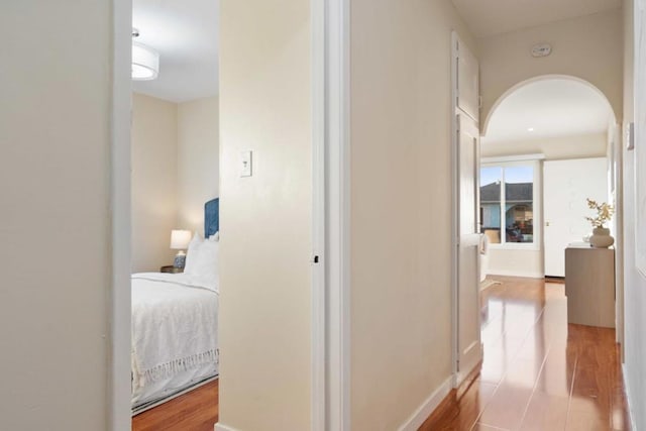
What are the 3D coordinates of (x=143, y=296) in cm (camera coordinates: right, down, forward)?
(-124, 56, 299)

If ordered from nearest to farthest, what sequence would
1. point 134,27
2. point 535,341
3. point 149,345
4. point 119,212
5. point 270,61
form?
point 119,212, point 270,61, point 149,345, point 134,27, point 535,341

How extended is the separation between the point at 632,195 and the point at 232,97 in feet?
7.15

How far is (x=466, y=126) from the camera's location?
3135mm

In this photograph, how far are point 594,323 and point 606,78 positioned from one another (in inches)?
103

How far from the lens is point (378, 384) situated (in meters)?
1.94

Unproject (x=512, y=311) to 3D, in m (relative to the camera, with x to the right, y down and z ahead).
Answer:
(2.29, 1.16, 5.24)

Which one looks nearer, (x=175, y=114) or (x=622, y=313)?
(x=622, y=313)

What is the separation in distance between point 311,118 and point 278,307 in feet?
2.75

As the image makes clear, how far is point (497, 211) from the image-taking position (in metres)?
8.77

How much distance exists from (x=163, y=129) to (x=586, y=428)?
489cm

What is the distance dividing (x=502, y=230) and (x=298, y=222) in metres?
7.80

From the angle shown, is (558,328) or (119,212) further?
(558,328)

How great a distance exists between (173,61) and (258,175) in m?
2.50

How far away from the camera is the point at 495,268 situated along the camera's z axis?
8.77m

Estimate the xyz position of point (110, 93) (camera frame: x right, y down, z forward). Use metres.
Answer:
(-0.43, -0.25, 0.88)

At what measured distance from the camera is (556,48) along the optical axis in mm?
3318

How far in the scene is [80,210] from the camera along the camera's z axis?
830mm

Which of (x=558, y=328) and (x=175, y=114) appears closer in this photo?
(x=558, y=328)

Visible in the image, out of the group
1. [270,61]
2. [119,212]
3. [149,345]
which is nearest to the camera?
[119,212]

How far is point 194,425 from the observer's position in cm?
240

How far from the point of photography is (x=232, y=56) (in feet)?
6.94

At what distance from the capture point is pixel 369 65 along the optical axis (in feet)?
6.18
